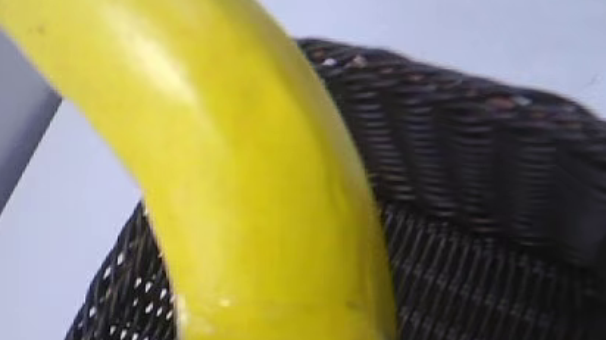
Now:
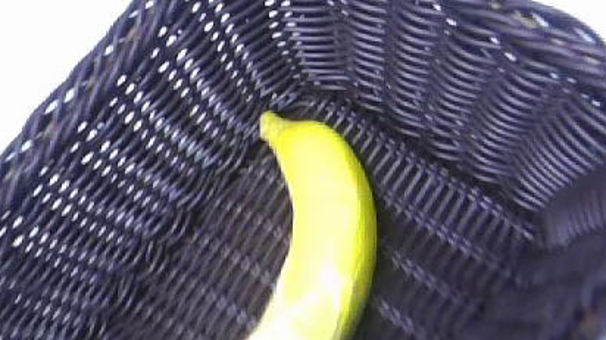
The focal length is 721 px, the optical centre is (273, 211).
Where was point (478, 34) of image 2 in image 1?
[468, 122]
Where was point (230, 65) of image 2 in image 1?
hidden
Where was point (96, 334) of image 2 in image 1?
out of view
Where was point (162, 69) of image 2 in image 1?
hidden
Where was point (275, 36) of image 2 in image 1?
hidden
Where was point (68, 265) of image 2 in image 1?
out of view
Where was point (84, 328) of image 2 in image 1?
out of view
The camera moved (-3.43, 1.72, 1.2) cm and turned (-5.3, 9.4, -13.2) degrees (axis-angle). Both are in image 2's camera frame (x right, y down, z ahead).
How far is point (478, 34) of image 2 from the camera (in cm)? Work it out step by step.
In image 1: (468, 122)
Lens distortion: small
With the camera's turn undone = (468, 122) rotated by (5.3, -9.4, 13.2) degrees = (370, 91)
Parallax in x = 370 − 478 = -108 px
Pixels from centre = 370 − 273 = 97 px
Depth = (focal length × move right − pixels from centre × move ahead) ÷ parallax = (721 × (-3.43) − 97 × 1.2) ÷ (-108) = (-2473.03 − 116.4) ÷ (-108) = -2589.43 ÷ (-108) = 24.0 cm
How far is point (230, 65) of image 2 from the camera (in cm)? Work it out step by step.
In image 1: hidden, so can't triangulate
Depth ≈ 30.9 cm
